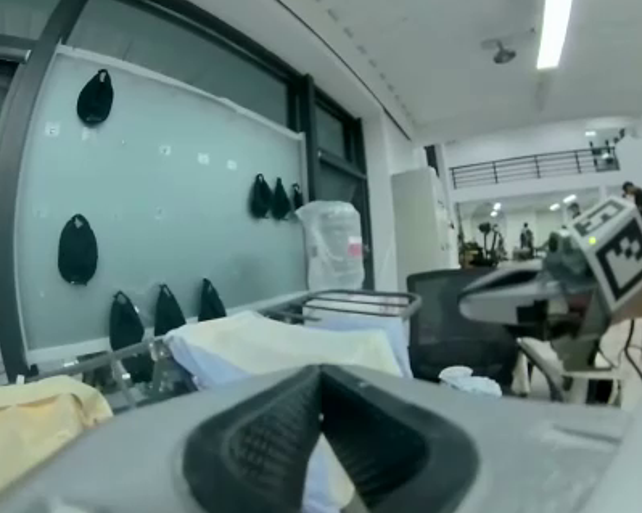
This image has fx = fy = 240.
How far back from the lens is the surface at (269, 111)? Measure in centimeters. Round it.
157 centimeters.
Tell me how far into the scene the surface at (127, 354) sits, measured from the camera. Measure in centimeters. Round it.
45 centimeters.
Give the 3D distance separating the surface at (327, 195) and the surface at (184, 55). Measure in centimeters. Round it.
146 centimeters.
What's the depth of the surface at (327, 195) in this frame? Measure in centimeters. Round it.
204 centimeters.
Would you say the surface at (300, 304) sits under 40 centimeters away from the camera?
No.
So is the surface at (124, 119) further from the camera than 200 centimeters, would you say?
No.
